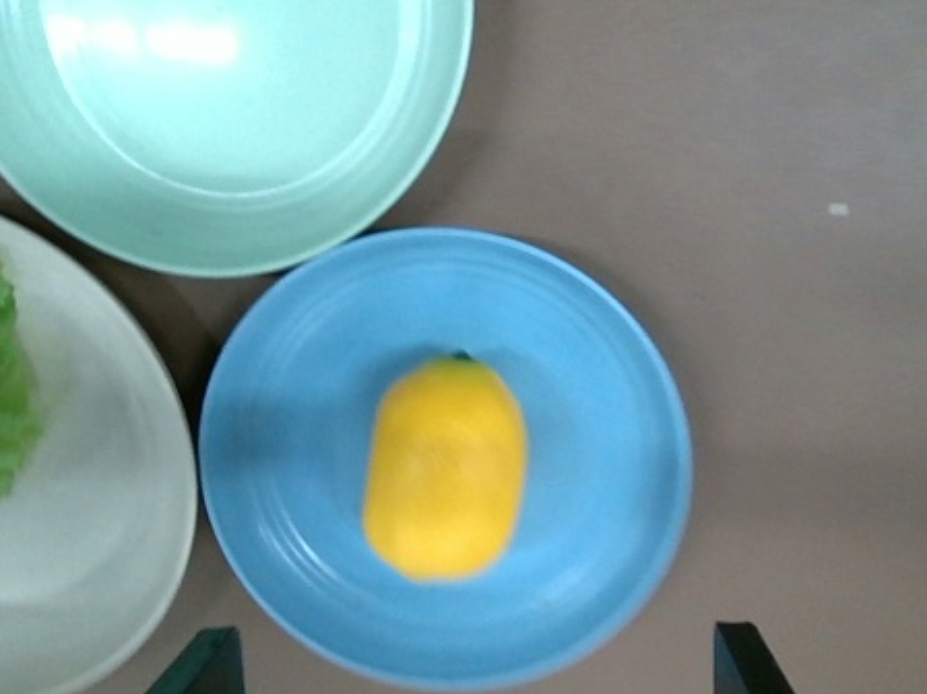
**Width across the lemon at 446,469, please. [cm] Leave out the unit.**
5.5

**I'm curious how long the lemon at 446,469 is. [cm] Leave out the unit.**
8.2

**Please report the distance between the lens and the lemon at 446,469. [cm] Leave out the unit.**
28.0

